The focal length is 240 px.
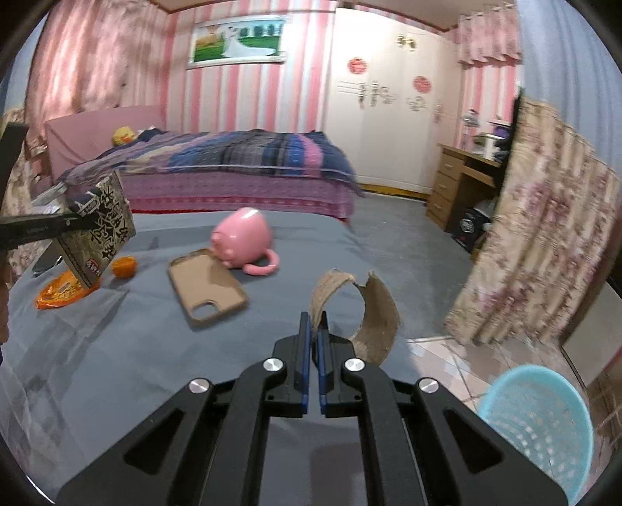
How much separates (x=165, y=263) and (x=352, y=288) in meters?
0.29

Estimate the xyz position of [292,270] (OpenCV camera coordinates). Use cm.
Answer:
(-2.7, 2.2, 34.4)

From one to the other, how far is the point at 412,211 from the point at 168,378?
2423 mm

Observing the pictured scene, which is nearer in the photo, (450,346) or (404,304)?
(450,346)

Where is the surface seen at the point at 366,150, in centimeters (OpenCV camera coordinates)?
(59.3, -113.8, 237.5)

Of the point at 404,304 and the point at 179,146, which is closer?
the point at 404,304

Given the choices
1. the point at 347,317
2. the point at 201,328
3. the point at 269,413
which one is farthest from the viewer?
the point at 347,317

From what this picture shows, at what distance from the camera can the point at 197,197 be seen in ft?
3.79

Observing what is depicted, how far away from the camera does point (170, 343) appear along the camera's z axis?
212 mm

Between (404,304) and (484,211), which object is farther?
(484,211)

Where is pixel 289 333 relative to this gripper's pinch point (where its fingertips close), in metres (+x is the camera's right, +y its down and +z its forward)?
(-0.025, 0.047, 0.119)

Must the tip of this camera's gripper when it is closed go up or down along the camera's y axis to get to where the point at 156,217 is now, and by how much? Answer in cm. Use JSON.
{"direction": "up", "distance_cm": 12.0}

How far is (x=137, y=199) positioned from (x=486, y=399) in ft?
5.32

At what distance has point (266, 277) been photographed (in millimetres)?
328

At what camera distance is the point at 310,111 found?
265.4 centimetres

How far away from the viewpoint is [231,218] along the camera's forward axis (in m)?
0.33

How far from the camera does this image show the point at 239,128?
2706 mm

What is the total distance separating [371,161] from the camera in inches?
96.14

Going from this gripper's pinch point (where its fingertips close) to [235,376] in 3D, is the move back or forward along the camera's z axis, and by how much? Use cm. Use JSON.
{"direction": "forward", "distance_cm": 6.7}

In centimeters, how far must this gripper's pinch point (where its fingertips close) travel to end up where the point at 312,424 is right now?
11.1

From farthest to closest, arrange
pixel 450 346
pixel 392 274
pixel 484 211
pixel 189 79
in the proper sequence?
pixel 189 79, pixel 484 211, pixel 392 274, pixel 450 346

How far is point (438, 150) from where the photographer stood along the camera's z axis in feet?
7.69

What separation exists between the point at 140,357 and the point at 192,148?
137.1 centimetres

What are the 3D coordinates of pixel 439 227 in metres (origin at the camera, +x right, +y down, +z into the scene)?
(1.170, -0.253, 1.957)

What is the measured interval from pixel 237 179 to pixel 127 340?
1.06m

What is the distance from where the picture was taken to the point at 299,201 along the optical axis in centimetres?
120.1

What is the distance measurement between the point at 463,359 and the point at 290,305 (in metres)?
0.89
